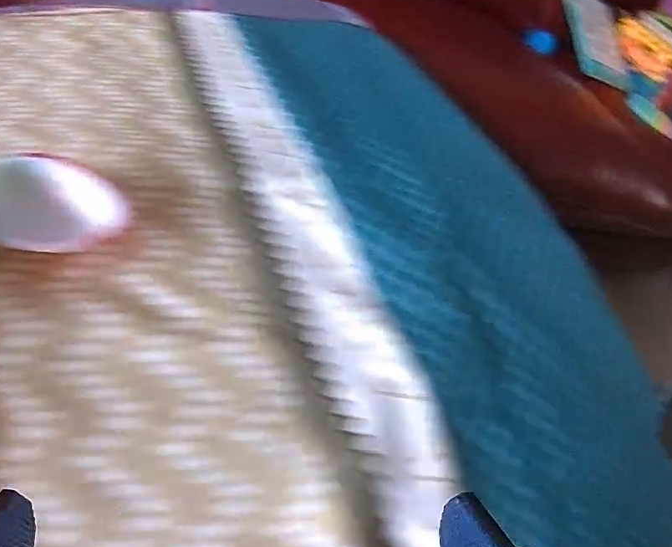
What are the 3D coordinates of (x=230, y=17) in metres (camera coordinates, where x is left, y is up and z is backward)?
(0.083, 0.235, -0.424)

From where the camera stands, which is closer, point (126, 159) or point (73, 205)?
point (73, 205)

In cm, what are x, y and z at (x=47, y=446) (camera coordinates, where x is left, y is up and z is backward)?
(10.7, -6.3, -16.5)

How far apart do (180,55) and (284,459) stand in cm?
30.4

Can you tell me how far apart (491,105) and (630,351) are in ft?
1.47

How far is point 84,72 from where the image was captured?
0.31 metres

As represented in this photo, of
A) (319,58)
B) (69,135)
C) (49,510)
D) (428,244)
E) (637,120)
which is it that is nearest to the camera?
(49,510)

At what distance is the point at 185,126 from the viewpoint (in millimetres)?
305

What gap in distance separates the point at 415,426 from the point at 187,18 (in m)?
0.37

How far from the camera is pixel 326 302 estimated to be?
258 millimetres

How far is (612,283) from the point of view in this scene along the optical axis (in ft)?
4.54

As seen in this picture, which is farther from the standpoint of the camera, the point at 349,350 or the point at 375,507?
the point at 349,350

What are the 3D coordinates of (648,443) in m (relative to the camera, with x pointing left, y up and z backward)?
(-0.225, -0.104, -0.301)

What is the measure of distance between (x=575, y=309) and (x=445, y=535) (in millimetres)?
280

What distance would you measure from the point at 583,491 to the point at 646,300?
1.49 metres

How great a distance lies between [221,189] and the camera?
0.919 feet

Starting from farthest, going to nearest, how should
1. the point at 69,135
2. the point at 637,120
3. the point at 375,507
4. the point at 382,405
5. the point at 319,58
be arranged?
1. the point at 637,120
2. the point at 319,58
3. the point at 69,135
4. the point at 382,405
5. the point at 375,507

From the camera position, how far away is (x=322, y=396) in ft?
0.74

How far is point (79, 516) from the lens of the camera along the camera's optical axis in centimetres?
15.4

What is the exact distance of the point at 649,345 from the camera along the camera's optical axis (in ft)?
4.34

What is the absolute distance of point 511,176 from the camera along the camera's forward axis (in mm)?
415

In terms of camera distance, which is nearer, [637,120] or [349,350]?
[349,350]

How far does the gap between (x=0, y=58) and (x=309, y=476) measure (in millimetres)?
343
